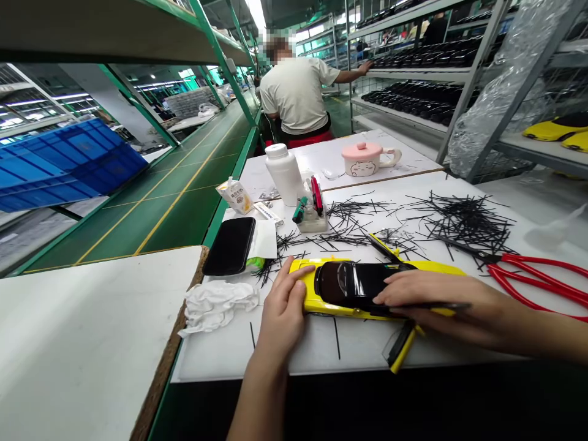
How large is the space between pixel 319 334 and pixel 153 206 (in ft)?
2.596

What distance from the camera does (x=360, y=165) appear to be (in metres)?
0.523

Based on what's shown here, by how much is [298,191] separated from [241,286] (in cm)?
28.7

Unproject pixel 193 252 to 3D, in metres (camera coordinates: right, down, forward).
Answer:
(-0.224, 0.095, 0.431)

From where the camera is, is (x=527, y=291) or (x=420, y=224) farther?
(x=420, y=224)

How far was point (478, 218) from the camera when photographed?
350 mm

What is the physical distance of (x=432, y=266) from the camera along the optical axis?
26.7cm

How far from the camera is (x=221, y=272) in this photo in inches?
13.52

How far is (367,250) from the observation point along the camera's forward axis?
344mm

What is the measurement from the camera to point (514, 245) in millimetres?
299

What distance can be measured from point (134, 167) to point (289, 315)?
4.424 feet

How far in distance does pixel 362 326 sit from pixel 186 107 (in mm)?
3438

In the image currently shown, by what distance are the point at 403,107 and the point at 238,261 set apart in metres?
1.685

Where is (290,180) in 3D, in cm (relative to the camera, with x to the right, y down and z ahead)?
(-0.9, -11.8, 43.2)

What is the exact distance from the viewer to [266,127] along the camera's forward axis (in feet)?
5.836

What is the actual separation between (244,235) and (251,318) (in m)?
0.192

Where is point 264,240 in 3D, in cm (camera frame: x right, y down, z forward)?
(-5.8, 5.1, 37.9)

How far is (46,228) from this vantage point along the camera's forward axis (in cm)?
182.5

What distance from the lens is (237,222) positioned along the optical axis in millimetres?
437
